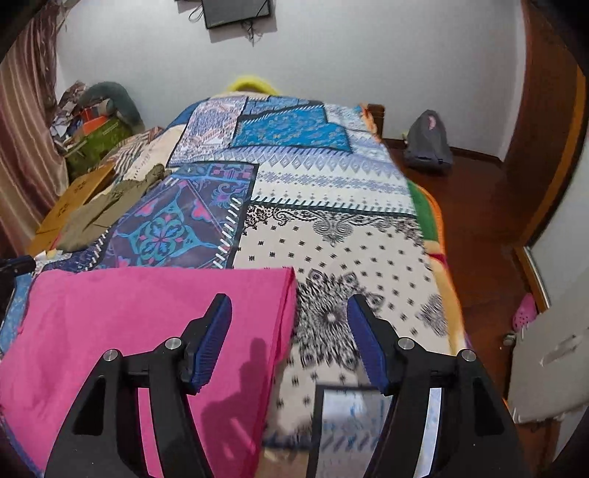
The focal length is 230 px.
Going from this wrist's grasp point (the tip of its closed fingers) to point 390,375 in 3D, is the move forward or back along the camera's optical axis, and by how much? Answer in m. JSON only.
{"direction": "back", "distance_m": 0.068}

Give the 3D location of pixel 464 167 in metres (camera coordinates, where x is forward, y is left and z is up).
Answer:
(1.263, -1.334, 0.579)

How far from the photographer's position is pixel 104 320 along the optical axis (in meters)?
0.158

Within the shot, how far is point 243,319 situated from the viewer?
17.4 cm

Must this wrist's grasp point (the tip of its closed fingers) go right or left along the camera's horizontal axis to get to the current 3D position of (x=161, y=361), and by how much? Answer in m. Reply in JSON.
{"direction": "left", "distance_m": 0.045}

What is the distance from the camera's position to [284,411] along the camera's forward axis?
0.133 metres

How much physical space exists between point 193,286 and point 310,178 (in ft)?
0.695

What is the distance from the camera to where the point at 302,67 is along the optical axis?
3.537 ft

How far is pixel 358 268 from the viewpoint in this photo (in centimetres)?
23.4

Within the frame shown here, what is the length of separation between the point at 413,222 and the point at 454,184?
1.311m

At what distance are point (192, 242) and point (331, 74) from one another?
1.397 m

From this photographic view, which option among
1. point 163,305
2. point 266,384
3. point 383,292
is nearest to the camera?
point 266,384

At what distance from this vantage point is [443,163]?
3.479 feet

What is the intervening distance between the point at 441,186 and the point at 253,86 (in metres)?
1.328

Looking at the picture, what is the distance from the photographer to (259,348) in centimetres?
15.8

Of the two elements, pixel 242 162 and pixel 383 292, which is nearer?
pixel 383 292

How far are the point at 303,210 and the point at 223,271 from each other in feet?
0.432

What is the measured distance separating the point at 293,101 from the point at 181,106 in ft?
3.884

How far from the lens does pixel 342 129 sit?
1.280 feet

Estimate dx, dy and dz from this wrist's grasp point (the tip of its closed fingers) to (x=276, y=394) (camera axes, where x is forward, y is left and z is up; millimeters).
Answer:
(14, 9, -76)

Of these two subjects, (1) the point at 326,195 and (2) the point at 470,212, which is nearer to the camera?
(1) the point at 326,195

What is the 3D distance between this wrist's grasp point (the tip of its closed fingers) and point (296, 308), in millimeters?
81

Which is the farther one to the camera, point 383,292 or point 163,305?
point 383,292

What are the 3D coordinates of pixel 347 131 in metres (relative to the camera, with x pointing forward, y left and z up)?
(0.389, -0.115, 0.216)

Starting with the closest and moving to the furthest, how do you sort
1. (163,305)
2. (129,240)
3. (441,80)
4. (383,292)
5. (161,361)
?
(161,361), (163,305), (383,292), (129,240), (441,80)

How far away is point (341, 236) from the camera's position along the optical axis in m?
0.262

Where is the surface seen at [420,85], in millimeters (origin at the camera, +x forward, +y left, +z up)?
(1038, -876, 1043)
